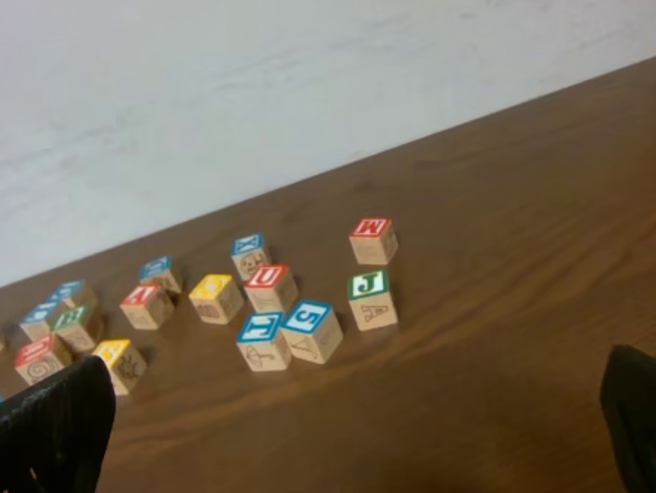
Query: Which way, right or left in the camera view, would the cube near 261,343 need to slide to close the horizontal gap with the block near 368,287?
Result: Right
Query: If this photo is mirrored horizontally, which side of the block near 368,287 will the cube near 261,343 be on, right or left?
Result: Right
